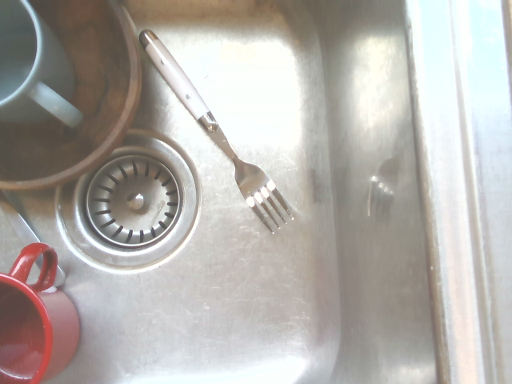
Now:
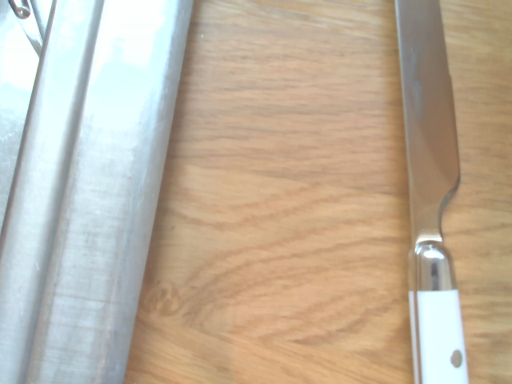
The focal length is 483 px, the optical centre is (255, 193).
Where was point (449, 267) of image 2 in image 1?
out of view
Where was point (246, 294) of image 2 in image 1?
out of view
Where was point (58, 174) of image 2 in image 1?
[481, 315]
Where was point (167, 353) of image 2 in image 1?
out of view
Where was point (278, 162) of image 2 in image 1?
out of view
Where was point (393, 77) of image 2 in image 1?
out of view
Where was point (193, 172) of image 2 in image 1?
out of view
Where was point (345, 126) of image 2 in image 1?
out of view
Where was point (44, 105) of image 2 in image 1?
[452, 265]
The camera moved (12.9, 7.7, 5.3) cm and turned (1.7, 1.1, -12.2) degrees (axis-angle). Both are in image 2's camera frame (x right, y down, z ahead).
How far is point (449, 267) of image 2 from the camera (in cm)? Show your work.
In image 1: out of view, so can't triangulate
Estimated depth ≈ 14.6 cm
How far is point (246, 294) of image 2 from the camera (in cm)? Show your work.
In image 1: out of view, so can't triangulate
Estimated depth ≈ 14.9 cm
